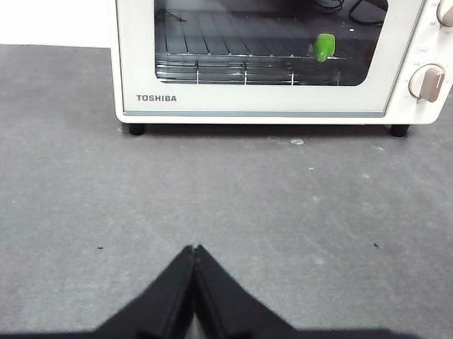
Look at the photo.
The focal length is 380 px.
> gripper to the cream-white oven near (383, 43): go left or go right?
right
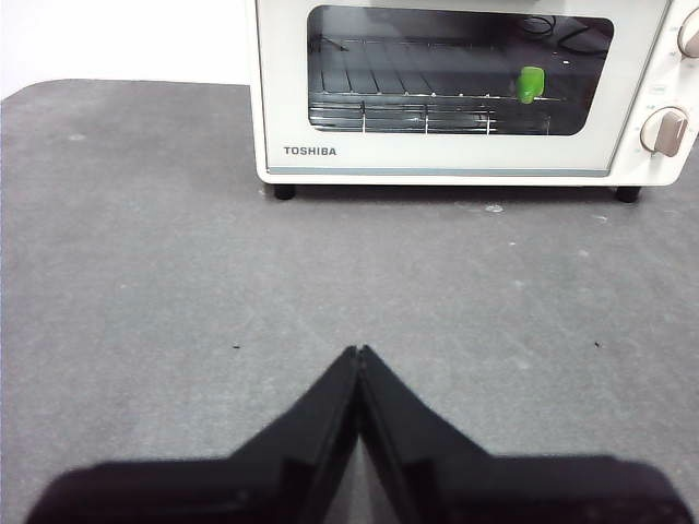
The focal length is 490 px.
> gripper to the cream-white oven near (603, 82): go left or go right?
right
